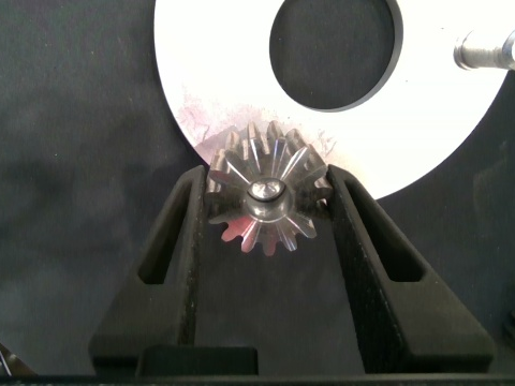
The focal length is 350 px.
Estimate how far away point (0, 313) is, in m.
0.192
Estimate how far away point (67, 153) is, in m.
0.156
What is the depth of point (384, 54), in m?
0.137
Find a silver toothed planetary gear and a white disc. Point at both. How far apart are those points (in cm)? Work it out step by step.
Silver toothed planetary gear: pixel (268, 188), depth: about 11.4 cm
White disc: pixel (388, 137), depth: about 14.6 cm
Offset in the image plane: about 5.8 cm
Depth offset = 14.6 - 11.4 = 3.2 cm
Total distance = sqrt(offset in the image plane^2 + depth offset^2) = sqrt(5.8^2 + 3.2^2) = 6.6 cm
